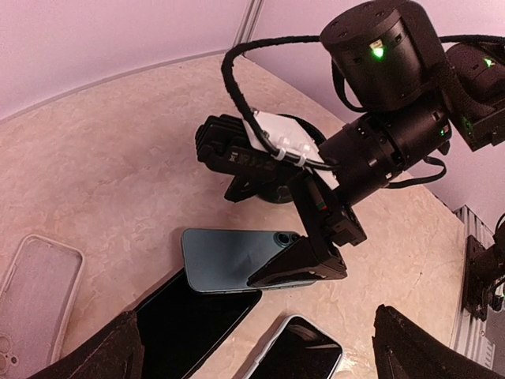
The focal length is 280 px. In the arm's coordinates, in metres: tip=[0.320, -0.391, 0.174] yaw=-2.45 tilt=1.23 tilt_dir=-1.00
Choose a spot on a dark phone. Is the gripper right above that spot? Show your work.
Dark phone: pixel (183, 324)
Spot straight below the gripper: (200, 368)
Gap right in the picture ≈ -0.017 m
Gap up in the picture ≈ 0.039 m
Picture right, in the arm's axes = (cos(yaw), sin(yaw)) = (cos(-2.45), sin(-2.45)) = (-0.770, -0.638)
Picture up, in the arm's axes = (-sin(yaw), cos(yaw)) = (0.638, -0.770)
Move = gap right · picture right + gap up · picture up = -0.017 · (-0.770, -0.638) + 0.039 · (0.638, -0.770) = (0.038, -0.019) m
Goal = tip + move = (0.320, -0.391) + (0.038, -0.019) = (0.358, -0.410) m
Length of the move = √(0.038² + (-0.019)²) = 0.042 m
Lined up (within 0.02 m)? 0.042 ≥ 0.02, so no
